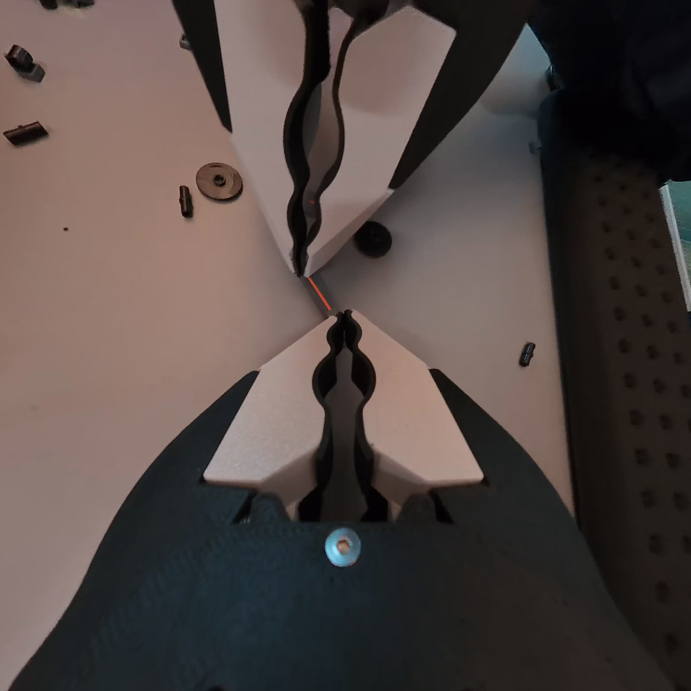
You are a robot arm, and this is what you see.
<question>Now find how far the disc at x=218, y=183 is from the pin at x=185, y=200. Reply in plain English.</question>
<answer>It's about 22 mm.</answer>
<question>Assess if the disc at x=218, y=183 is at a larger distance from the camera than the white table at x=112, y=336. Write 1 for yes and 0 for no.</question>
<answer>1</answer>
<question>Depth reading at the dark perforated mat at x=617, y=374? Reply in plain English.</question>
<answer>174 mm from the camera.</answer>
